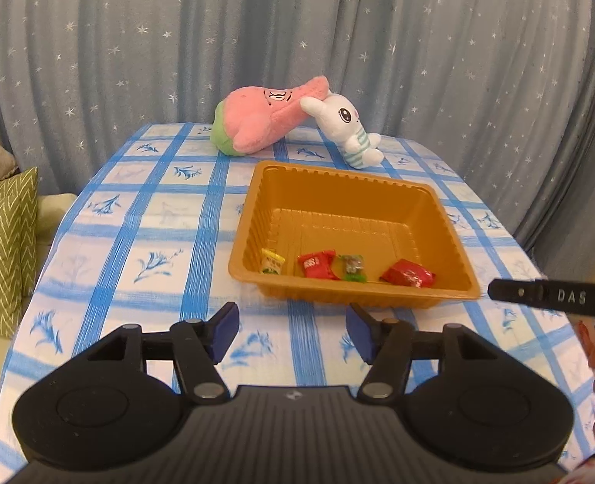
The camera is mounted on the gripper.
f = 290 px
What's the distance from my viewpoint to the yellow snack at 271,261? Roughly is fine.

34 centimeters

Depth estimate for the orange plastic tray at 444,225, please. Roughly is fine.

36 centimeters

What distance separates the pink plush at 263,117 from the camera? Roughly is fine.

48 centimeters

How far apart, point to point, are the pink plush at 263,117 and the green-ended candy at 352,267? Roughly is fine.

32 centimeters

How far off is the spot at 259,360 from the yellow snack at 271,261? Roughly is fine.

12 centimeters

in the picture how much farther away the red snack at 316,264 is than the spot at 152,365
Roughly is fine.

10 centimeters

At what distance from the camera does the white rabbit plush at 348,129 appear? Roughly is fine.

50 centimeters

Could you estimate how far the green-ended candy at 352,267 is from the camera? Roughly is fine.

34 centimeters

